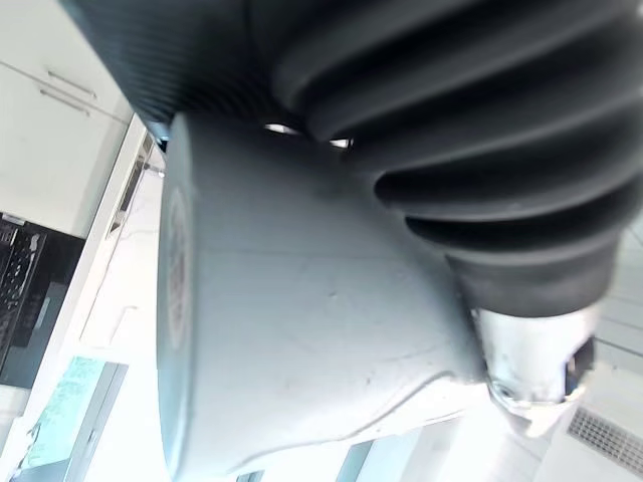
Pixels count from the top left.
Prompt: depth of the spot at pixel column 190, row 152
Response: 6.0 cm.

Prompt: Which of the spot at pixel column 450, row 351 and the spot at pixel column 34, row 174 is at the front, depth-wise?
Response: The spot at pixel column 450, row 351.

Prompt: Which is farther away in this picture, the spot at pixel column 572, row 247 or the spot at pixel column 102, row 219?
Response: The spot at pixel column 102, row 219.

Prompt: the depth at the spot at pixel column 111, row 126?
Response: 97.2 cm.

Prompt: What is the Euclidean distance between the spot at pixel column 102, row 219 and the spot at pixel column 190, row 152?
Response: 119.1 cm.

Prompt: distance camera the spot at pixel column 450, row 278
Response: 7.9 cm.

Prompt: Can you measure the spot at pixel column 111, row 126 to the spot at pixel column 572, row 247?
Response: 124.8 cm.

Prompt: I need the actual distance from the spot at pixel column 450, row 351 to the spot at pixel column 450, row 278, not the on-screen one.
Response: 1.9 cm.

